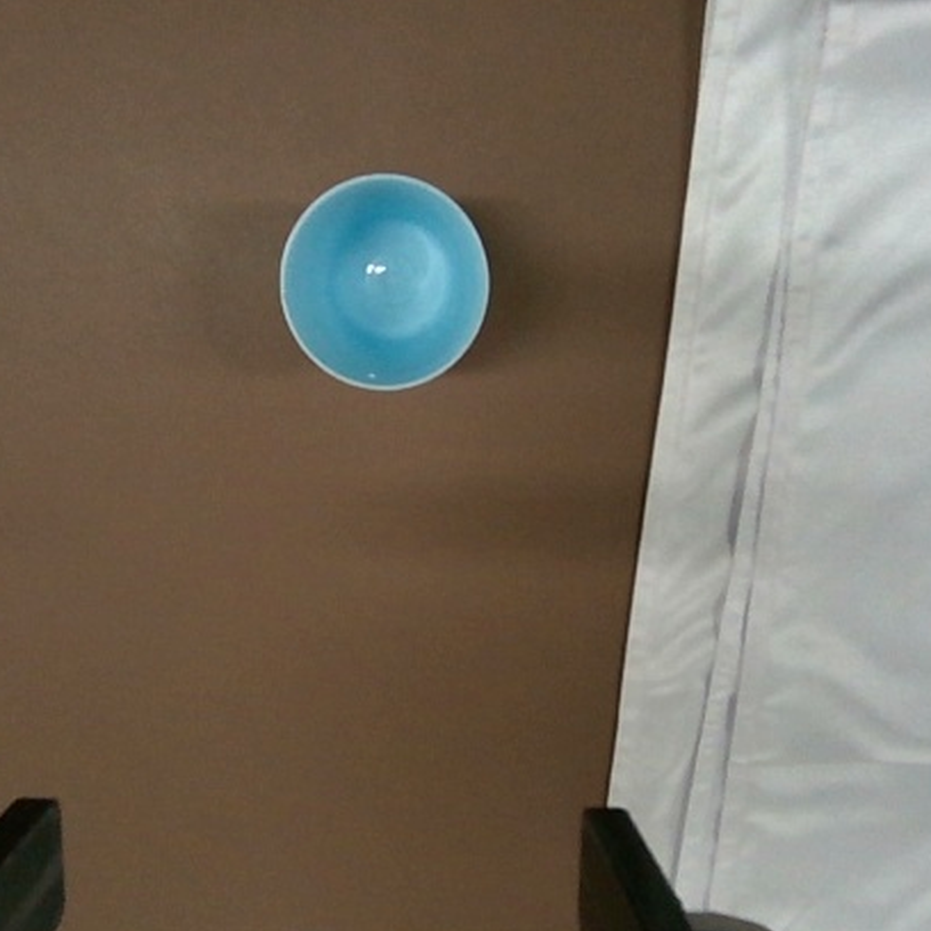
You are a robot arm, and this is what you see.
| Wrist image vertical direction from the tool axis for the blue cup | Up |
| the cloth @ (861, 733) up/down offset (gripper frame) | Down: 7.3 centimeters |
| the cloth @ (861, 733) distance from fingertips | 38.2 centimeters |
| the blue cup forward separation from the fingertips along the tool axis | 24.6 centimeters |
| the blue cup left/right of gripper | Right |
